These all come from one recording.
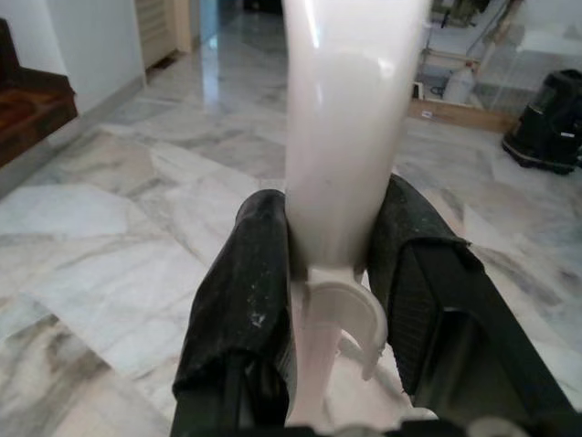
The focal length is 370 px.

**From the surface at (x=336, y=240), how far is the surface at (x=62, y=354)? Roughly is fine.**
about 958 millimetres

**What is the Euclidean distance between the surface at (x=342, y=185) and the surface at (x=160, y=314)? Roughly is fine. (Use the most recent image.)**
about 944 millimetres

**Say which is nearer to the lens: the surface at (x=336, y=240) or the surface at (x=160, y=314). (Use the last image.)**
the surface at (x=336, y=240)

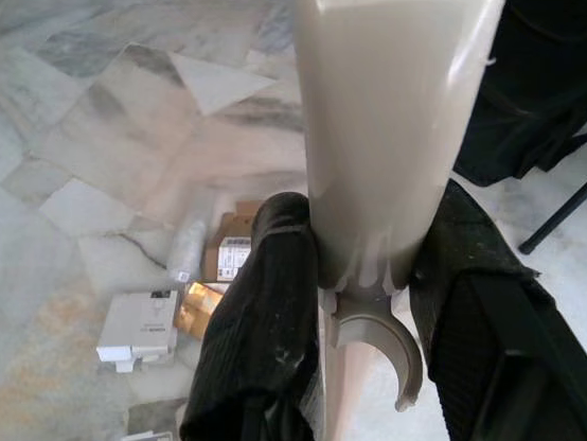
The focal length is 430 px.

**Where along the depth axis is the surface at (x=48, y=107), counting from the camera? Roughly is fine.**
about 992 millimetres

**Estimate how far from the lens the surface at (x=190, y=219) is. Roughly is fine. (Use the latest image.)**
about 826 millimetres

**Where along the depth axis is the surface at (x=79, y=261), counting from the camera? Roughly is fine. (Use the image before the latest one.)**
about 1017 millimetres

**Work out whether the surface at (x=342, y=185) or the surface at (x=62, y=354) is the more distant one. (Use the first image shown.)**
the surface at (x=62, y=354)

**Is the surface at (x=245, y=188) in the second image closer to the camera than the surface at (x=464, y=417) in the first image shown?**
no

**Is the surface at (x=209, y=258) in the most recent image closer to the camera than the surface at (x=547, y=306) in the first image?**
yes

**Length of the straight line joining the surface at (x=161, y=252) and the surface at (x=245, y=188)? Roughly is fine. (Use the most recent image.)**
about 211 millimetres

